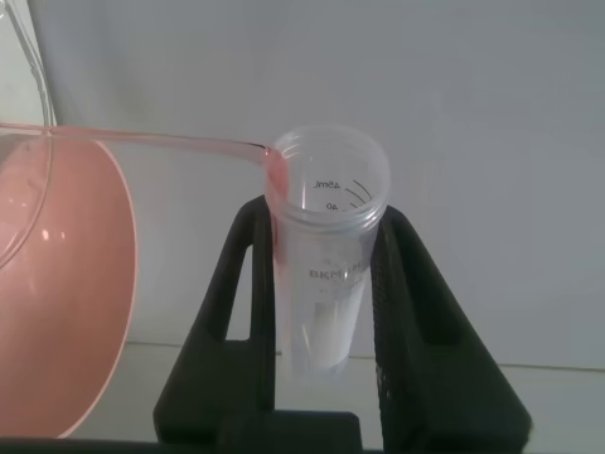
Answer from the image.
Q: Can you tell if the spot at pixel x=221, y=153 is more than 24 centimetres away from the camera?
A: Yes.
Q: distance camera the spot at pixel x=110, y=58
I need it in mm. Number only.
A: 270
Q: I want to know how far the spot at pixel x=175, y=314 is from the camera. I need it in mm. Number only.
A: 379
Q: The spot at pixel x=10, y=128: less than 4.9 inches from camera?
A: No.
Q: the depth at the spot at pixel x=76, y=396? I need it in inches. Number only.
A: 8.2
